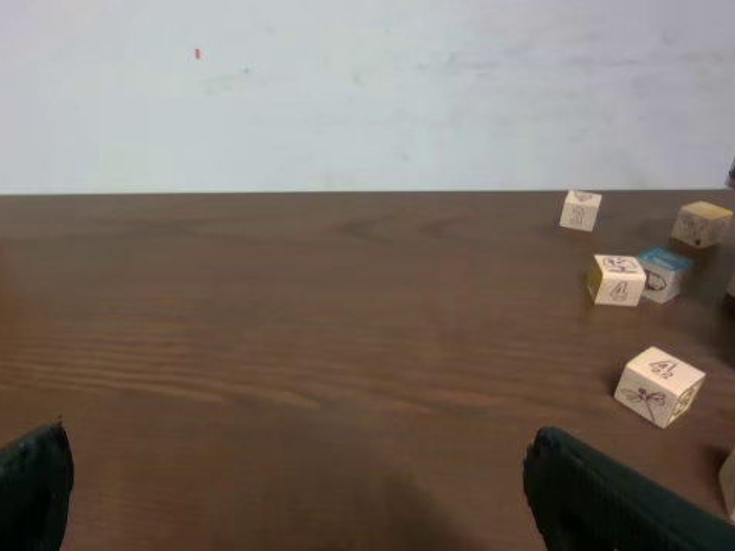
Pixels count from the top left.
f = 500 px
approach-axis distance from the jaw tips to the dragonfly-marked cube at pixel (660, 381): 156 mm
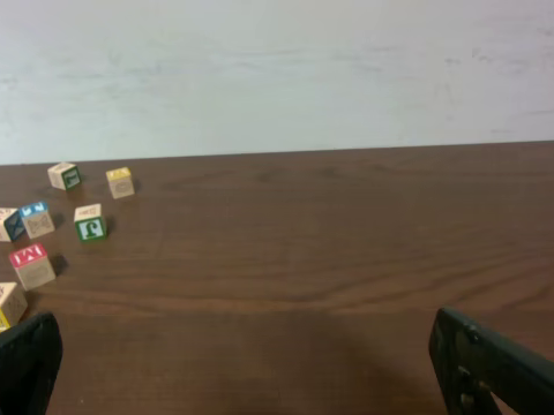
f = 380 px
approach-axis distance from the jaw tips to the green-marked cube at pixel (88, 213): 308 mm
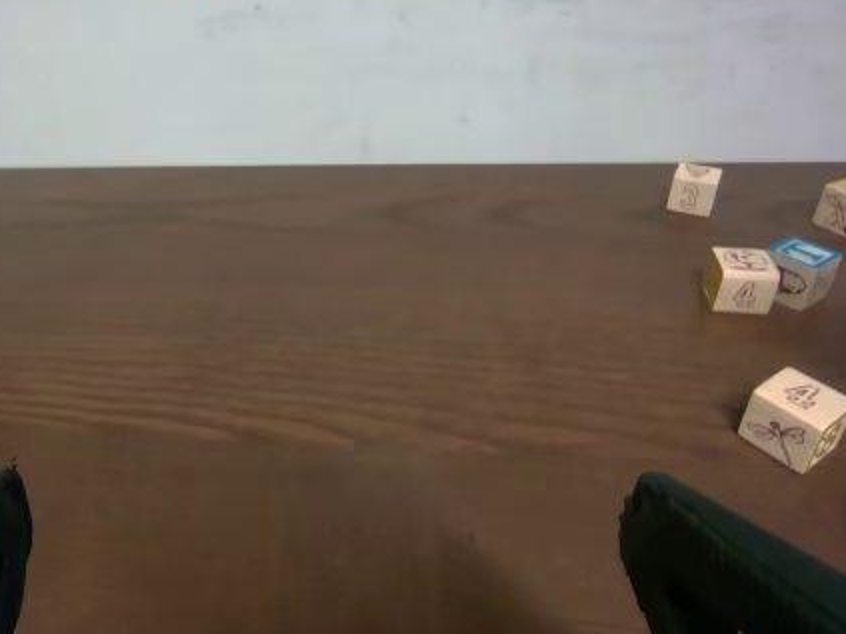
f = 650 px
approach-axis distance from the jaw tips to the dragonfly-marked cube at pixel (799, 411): 157 mm
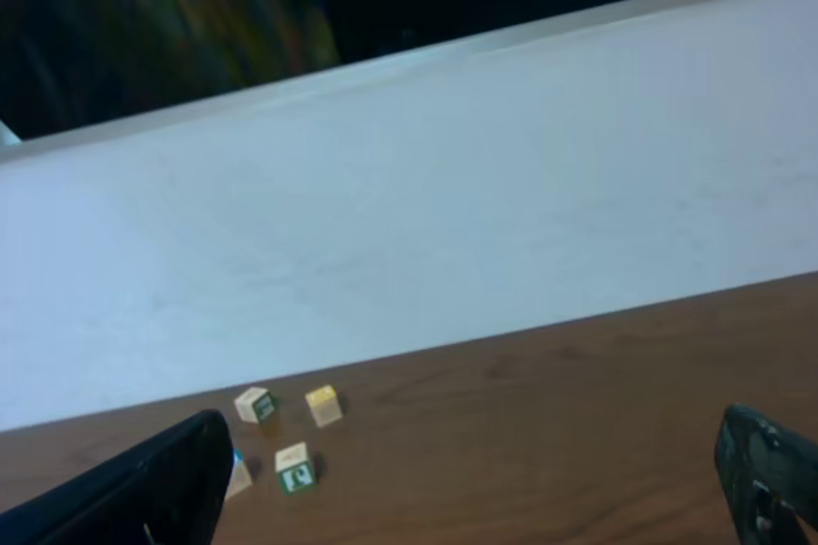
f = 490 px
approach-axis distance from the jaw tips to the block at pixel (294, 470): 268 mm
